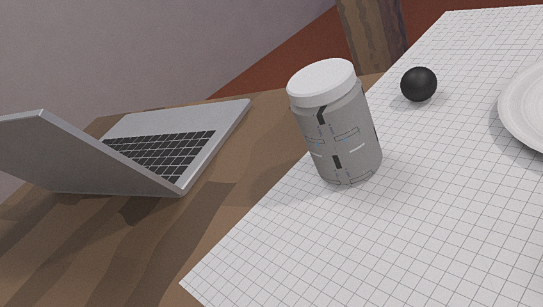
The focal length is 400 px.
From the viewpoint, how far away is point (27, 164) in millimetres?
520

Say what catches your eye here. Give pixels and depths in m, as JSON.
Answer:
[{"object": "laptop", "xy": [136, 136], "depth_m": 0.672}, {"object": "ball", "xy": [418, 84], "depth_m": 0.432}, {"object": "jar", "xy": [335, 121], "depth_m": 0.346}]

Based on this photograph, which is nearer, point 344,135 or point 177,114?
point 344,135

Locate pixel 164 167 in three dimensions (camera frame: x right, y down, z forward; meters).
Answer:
(-0.147, 0.019, 0.546)

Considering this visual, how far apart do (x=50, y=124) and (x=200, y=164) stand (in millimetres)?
195

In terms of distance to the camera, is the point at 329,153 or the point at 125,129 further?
the point at 125,129

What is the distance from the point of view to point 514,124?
1.155ft

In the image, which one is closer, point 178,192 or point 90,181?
point 178,192

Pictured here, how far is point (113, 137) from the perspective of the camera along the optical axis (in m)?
0.71

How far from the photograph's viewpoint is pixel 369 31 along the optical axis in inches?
85.05

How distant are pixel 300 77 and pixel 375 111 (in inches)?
5.80

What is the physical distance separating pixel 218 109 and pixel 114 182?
202mm

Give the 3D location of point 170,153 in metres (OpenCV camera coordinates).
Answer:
(-0.147, 0.000, 0.574)

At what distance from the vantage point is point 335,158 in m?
0.37

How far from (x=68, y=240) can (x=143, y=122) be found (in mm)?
257

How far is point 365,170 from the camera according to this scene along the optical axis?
38.1 cm

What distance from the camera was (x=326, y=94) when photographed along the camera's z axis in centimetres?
33.4

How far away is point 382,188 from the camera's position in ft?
1.23
